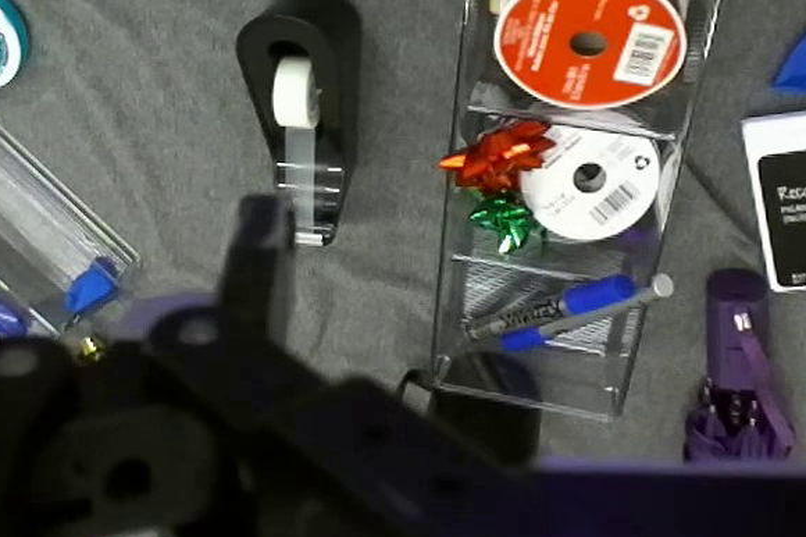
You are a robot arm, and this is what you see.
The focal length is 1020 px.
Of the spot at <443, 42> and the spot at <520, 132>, the spot at <443, 42> is lower.
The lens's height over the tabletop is 54.0 centimetres.
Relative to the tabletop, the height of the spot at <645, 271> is 1.8 centimetres.
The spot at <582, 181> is 2.4 centimetres above the tabletop.
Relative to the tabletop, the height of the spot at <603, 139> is 2.5 centimetres.
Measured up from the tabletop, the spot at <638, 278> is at 1.9 centimetres.
